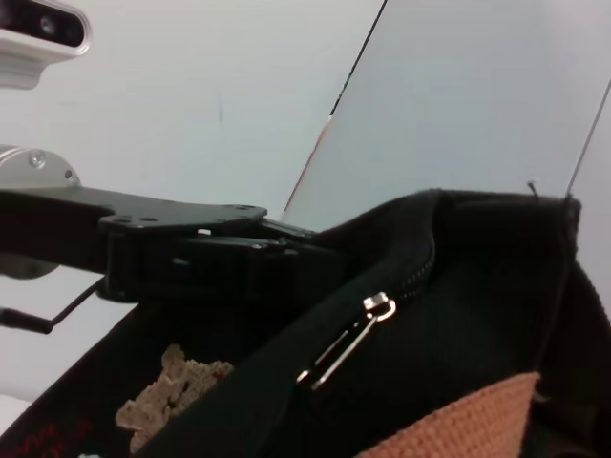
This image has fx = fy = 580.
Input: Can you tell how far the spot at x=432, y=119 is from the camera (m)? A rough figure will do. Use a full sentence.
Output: The spot at x=432, y=119 has a depth from the camera of 0.68 m.
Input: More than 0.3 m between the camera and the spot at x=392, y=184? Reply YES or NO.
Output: YES
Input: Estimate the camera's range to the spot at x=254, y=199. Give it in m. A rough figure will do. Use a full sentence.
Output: The spot at x=254, y=199 lies at roughly 0.78 m from the camera.
